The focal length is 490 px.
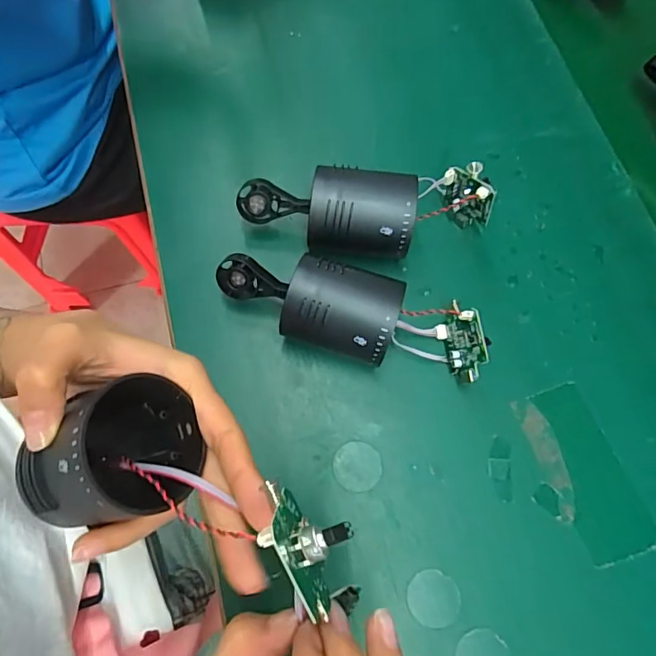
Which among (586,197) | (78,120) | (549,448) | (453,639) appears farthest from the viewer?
(78,120)

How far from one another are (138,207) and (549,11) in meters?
0.50

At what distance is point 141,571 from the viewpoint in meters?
0.35

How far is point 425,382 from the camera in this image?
32.7 centimetres

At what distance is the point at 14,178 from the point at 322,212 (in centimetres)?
39.8

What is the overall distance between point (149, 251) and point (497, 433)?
2.024ft

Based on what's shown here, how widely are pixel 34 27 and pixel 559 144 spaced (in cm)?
47.6

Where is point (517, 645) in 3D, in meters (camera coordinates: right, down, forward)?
(0.103, 0.174, 0.287)

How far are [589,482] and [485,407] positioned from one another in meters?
0.07

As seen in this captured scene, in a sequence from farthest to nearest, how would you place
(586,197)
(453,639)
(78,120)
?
(78,120)
(586,197)
(453,639)

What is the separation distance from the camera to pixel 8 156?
0.48m

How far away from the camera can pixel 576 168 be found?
0.38m

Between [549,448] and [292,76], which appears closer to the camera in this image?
[549,448]

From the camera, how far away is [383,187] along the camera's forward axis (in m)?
0.31

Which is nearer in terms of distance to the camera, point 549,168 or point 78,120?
point 549,168

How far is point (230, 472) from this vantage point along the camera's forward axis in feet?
0.64

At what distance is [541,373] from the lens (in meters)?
0.33

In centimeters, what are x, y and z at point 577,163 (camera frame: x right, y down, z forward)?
(18.7, -12.5, 38.4)

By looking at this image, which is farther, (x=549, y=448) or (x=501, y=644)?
(x=549, y=448)

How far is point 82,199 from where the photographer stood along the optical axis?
1.843ft

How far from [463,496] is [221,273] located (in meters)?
0.20

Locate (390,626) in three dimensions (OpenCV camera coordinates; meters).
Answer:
(0.022, 0.107, 0.184)

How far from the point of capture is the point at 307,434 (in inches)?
12.30
